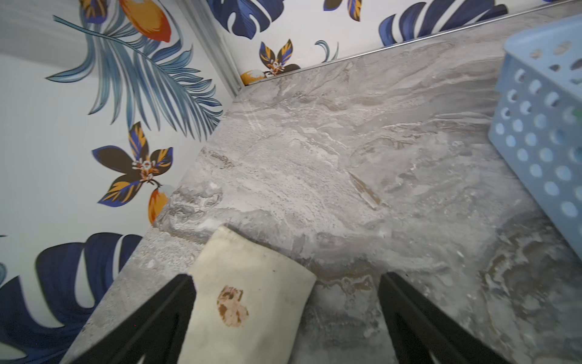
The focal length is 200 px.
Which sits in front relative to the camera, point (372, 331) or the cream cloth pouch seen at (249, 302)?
point (372, 331)
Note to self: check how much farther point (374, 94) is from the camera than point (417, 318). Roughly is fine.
23 centimeters
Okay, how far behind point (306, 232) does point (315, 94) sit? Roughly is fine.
16 centimeters
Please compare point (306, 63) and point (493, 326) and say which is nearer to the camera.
point (493, 326)
